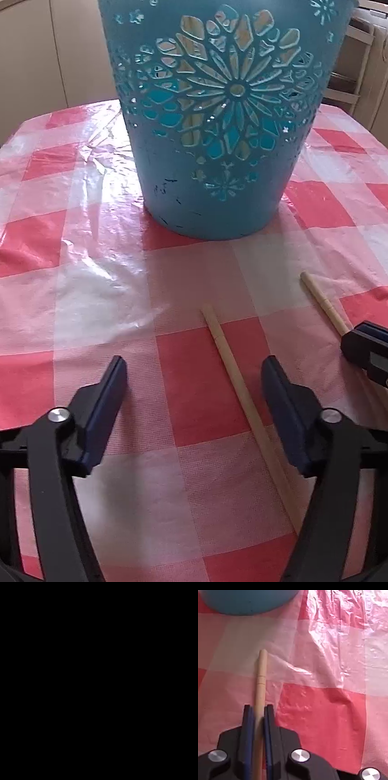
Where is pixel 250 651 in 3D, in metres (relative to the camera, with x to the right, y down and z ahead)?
(-0.030, -0.024, 0.157)

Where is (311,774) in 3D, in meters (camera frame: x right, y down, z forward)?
(0.007, 0.031, 0.074)

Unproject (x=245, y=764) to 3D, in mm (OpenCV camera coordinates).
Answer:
(-16, 29, 78)

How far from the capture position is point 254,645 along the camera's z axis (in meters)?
0.160

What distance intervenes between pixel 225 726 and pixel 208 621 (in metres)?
0.097

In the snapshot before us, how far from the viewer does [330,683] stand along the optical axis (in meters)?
0.143

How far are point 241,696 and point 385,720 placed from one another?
3.59 inches

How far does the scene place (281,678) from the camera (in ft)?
0.479

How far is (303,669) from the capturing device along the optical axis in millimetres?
149

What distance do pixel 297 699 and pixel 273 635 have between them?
0.182 feet

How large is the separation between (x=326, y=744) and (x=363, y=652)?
0.071m

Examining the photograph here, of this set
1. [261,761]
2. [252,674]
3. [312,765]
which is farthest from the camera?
[252,674]

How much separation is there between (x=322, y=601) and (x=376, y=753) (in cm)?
12.9

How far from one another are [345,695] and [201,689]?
0.094 m

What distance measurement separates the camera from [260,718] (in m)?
0.126

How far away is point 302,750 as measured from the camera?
3.39 inches

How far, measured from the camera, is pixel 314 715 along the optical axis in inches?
5.22

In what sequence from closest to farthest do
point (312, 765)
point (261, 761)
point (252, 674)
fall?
point (312, 765) → point (261, 761) → point (252, 674)

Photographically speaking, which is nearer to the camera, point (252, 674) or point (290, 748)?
point (290, 748)

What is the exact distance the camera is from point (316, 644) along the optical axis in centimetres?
15.9

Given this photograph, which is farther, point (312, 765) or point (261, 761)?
point (261, 761)

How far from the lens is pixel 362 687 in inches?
5.54

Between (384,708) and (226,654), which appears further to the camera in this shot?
(226,654)
